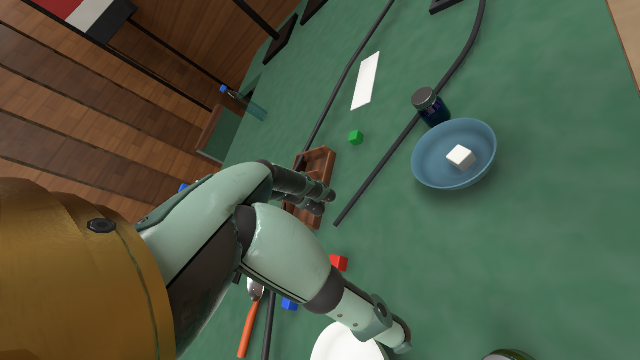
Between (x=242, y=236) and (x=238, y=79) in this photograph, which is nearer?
(x=242, y=236)

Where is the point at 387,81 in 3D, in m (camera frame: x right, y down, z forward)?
(0.182, -0.265, 0.634)

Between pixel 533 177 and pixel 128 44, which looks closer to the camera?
pixel 533 177

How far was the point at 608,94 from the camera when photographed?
29.8 centimetres

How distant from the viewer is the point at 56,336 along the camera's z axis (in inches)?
1.09

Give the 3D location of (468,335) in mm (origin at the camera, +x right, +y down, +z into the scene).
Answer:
(188, 196, 298)

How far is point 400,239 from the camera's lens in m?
0.418

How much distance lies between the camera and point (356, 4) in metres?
1.013

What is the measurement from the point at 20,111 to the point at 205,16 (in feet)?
6.106

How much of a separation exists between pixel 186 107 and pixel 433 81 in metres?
3.304

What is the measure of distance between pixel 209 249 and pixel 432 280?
0.377m

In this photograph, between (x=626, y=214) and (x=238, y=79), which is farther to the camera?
(x=238, y=79)

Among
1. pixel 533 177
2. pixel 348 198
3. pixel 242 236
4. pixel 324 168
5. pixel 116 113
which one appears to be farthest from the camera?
pixel 116 113

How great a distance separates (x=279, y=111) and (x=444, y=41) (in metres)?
0.772

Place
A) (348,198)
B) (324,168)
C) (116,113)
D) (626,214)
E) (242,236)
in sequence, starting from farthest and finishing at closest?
(116,113) → (324,168) → (348,198) → (626,214) → (242,236)

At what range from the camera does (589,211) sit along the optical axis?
26.8cm

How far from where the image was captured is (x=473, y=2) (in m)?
0.530

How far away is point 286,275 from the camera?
0.252 feet

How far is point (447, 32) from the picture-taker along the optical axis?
1.801 feet

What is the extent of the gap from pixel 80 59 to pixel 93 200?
4.806ft

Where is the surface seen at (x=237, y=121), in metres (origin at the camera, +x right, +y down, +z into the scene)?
(-0.739, -0.524, 2.111)

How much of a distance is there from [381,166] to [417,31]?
1.337ft

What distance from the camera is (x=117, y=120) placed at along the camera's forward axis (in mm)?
2628
